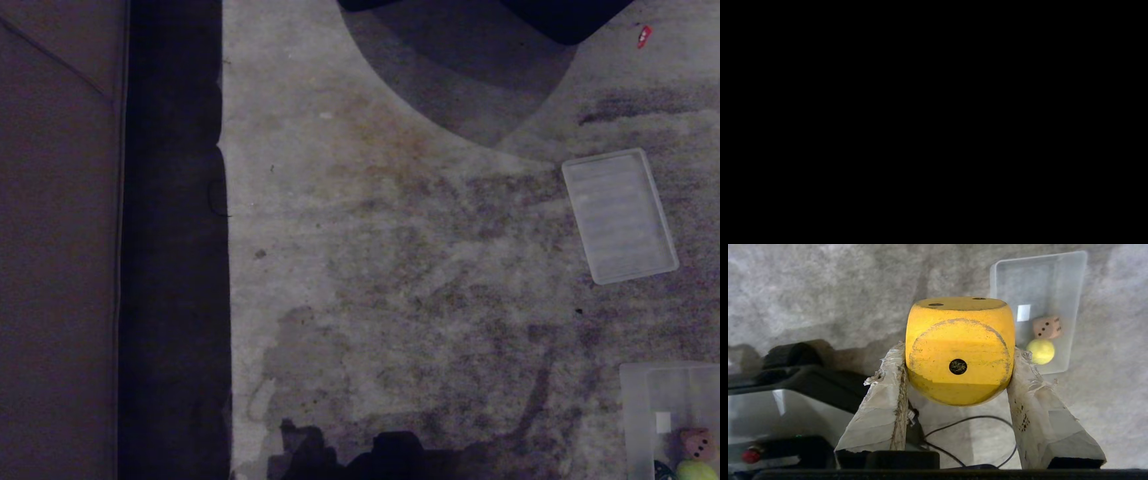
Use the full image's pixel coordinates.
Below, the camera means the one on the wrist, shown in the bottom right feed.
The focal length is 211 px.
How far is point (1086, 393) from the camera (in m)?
0.641
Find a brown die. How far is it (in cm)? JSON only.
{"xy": [1046, 326], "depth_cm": 49.3}
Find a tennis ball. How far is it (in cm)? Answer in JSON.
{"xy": [1041, 350], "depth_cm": 51.6}
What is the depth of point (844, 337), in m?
0.539
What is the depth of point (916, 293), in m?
0.501
